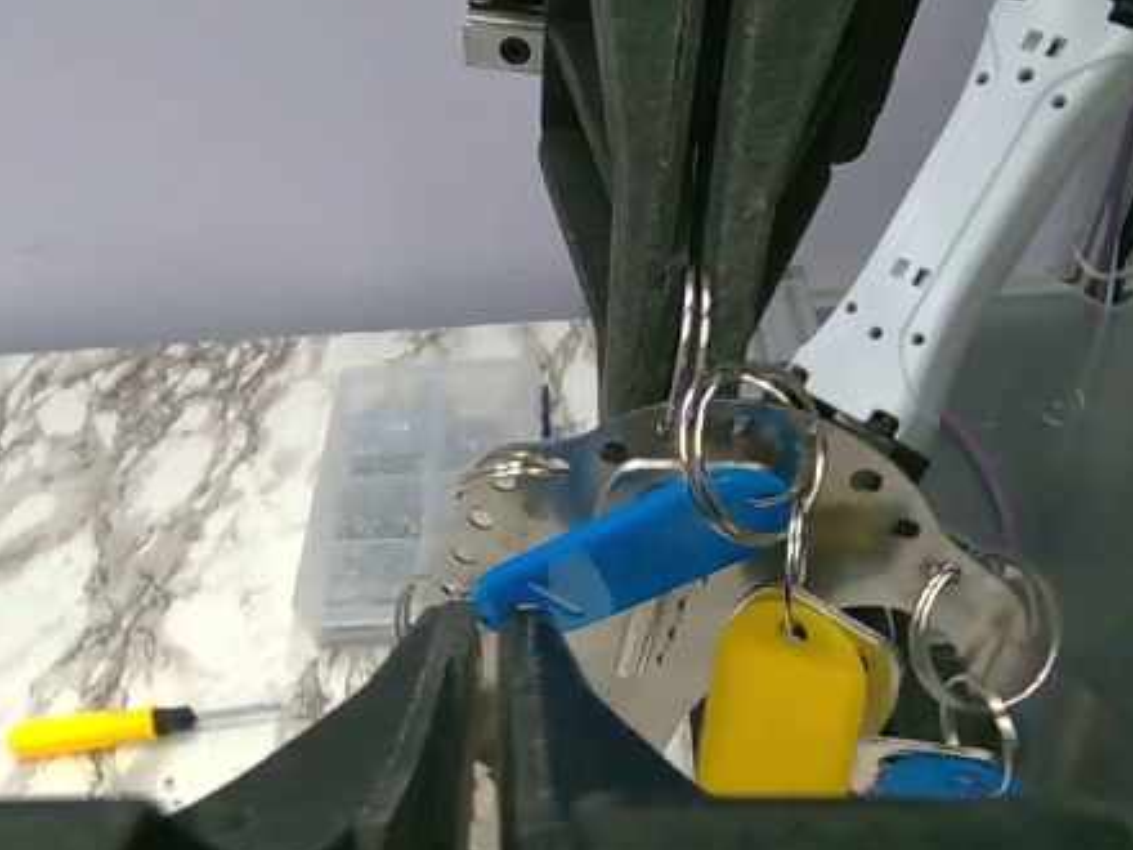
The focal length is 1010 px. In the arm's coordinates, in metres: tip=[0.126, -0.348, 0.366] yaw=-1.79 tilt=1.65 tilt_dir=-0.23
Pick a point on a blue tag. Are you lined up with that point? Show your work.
Blue tag: at (650, 544)
Going straight down, the gripper lands at: (490, 632)
Error right in the image ≈ 0.024 m
Error up in the image ≈ -0.002 m
Image right, in the arm's axes = (cos(yaw), sin(yaw)) = (cos(-1.79), sin(-1.79)) = (-0.217, -0.976)
Image up, in the arm's axes = (-sin(yaw), cos(yaw)) = (0.976, -0.217)
Move = error right × image right + error up × image up = 0.024 × (-0.217, -0.976) + (-0.002) × (0.976, -0.217) = (-0.007, -0.023) m
Target = tip + move = (0.126, -0.348) + (-0.007, -0.023) = (0.119, -0.371) m
Distance to move = √((-0.007)² + (-0.023)²) = 0.024 m
Lined up (within 0.02 m)? 0.024 ≥ 0.02, so no
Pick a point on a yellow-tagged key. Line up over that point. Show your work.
Yellow-tagged key: at (789, 696)
Going straight down, the gripper lands at: (490, 632)
Error right in the image ≈ 0.042 m
Error up in the image ≈ -0.012 m
Image right, in the arm's axes = (cos(yaw), sin(yaw)) = (cos(-1.79), sin(-1.79)) = (-0.217, -0.976)
Image up, in the arm's axes = (-sin(yaw), cos(yaw)) = (0.976, -0.217)
Move = error right × image right + error up × image up = 0.042 × (-0.217, -0.976) + (-0.012) × (0.976, -0.217) = (-0.021, -0.038) m
Target = tip + move = (0.126, -0.348) + (-0.021, -0.038) = (0.105, -0.386) m
Distance to move = √((-0.021)² + (-0.038)²) = 0.043 m
Lined up already (within 0.02 m)? 0.043 ≥ 0.02, so no
